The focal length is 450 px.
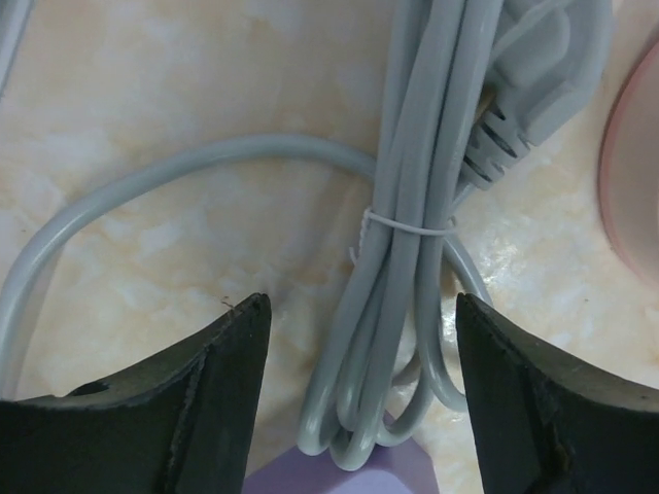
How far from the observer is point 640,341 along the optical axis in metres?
0.159

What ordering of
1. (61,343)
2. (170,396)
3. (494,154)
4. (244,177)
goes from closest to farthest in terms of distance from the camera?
(170,396) < (494,154) < (244,177) < (61,343)

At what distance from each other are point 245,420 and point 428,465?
0.088 m

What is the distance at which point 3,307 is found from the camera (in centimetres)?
15.5

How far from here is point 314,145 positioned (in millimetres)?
135

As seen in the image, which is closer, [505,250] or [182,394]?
[182,394]

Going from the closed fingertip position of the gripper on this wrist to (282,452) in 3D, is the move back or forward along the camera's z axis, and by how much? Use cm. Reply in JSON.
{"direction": "forward", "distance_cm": 2.8}

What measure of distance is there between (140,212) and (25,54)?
0.172 ft

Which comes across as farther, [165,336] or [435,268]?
[165,336]

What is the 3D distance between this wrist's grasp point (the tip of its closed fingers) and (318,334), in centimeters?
2.1

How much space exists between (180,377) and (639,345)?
0.165 metres

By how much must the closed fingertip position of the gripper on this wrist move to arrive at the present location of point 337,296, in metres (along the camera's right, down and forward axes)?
(-0.008, -0.002, 0.005)

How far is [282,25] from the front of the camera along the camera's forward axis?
0.413 ft

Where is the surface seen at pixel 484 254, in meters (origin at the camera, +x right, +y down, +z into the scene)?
(0.053, 0.003, 0.148)

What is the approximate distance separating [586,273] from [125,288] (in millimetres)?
159

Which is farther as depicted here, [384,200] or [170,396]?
[384,200]

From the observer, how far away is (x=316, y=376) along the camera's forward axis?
0.426 feet

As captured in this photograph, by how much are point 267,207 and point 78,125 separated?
0.059 metres

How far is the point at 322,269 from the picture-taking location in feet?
0.493

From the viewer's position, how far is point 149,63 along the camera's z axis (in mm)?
130

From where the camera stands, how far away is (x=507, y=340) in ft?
0.323

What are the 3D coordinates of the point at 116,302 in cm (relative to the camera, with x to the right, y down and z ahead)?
(-7.1, 1.9, 15.5)

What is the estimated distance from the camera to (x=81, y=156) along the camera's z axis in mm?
139

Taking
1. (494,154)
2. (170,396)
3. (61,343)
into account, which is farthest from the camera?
(61,343)

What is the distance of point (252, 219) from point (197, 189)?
0.019 metres

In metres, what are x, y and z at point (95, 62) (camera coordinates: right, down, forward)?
(-0.066, -0.052, 0.130)

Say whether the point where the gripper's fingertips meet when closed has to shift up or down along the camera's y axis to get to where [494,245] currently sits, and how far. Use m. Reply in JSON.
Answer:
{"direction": "up", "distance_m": 0.020}
